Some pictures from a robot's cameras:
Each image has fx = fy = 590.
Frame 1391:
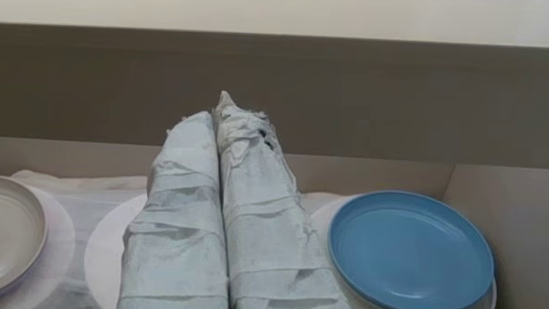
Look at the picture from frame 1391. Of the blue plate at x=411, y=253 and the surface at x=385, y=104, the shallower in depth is the surface at x=385, y=104.
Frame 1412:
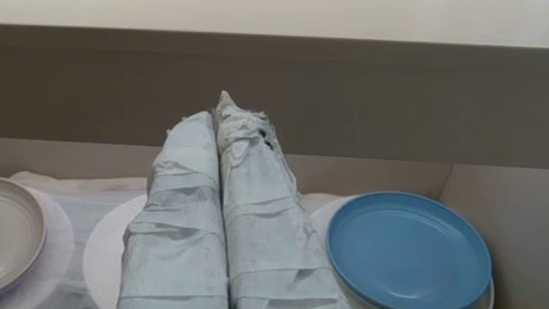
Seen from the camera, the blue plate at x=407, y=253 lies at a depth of seventy-eight centimetres.
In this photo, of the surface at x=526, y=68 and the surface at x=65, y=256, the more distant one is the surface at x=65, y=256.
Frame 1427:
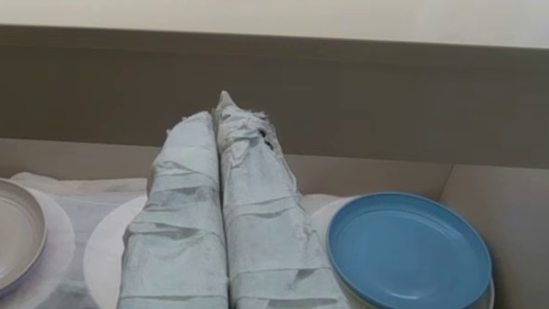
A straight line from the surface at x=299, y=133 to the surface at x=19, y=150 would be fifty-eight centimetres long.
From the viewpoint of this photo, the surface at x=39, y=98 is thirty-eight centimetres away.
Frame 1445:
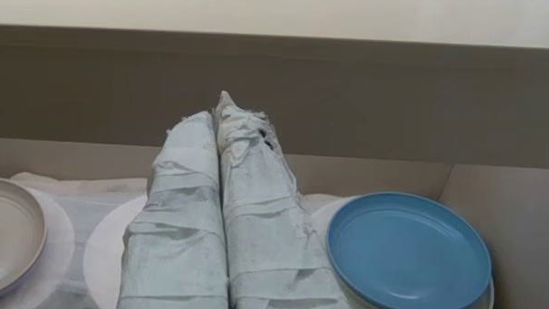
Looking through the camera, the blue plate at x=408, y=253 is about seventy-eight centimetres away.
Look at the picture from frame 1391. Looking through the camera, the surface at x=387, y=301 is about seventy-one centimetres away.
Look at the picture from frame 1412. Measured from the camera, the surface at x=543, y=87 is forty centimetres away.
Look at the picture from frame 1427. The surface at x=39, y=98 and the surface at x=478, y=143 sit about thirty centimetres from each other.
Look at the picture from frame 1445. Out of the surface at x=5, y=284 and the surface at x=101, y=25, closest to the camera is the surface at x=101, y=25.
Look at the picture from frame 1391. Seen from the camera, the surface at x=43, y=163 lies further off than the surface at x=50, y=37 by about fifty-one centimetres.
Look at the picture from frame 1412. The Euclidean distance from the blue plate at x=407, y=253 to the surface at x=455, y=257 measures five centimetres.
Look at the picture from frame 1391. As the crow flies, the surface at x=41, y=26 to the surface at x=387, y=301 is fifty-two centimetres.
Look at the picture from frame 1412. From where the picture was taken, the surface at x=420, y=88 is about thirty-nine centimetres away.
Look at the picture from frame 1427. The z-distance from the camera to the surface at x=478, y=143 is forty-three centimetres.
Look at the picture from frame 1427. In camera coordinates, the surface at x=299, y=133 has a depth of forty-one centimetres.
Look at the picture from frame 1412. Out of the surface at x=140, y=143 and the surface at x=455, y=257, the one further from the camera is the surface at x=455, y=257.
